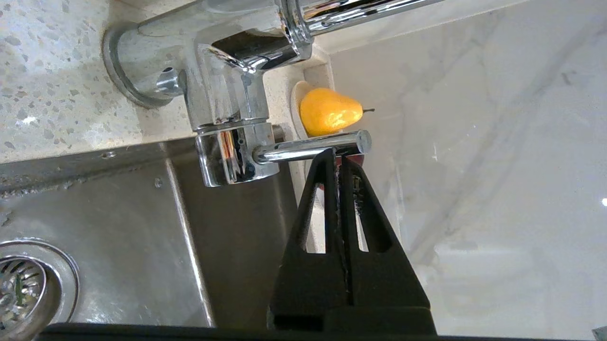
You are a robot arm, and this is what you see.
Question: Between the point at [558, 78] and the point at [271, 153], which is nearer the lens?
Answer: point at [271, 153]

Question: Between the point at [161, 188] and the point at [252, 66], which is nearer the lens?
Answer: point at [252, 66]

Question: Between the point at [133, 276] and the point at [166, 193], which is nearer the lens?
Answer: point at [133, 276]

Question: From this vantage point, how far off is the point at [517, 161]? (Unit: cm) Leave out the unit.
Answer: 47.7

